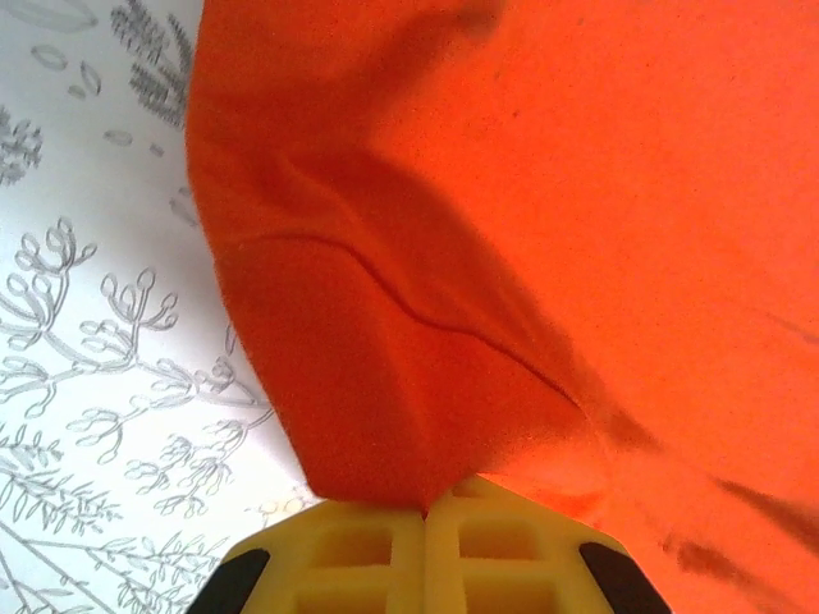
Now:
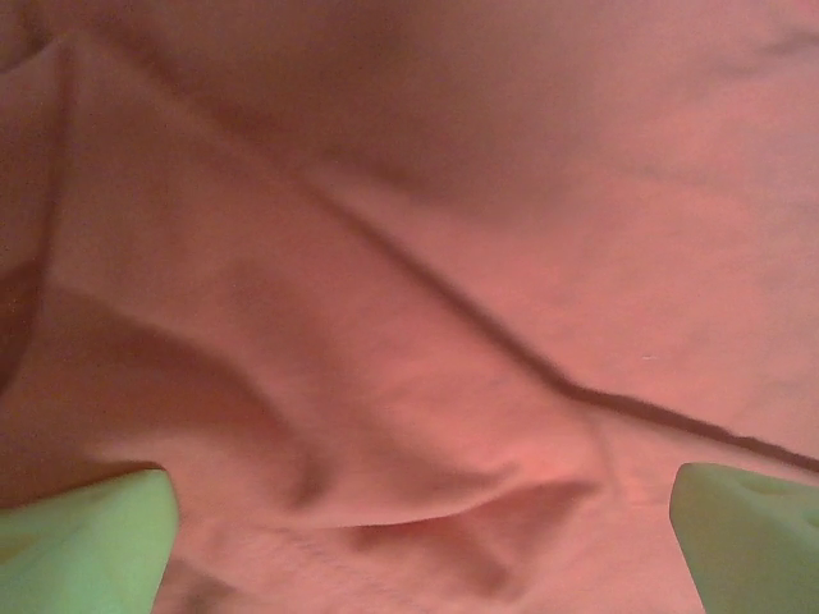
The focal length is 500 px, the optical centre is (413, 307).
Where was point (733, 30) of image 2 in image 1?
out of view
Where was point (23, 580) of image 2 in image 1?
on the gripper
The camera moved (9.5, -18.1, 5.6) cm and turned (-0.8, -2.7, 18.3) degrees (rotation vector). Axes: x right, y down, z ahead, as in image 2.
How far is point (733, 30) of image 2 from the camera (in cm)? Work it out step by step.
Same point in image 1: out of view, so can't triangulate
Depth ≈ 18.1 cm
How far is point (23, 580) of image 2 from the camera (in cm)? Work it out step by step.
Same point in image 1: it moves with the camera, so can't triangulate
Depth ≈ 6.0 cm
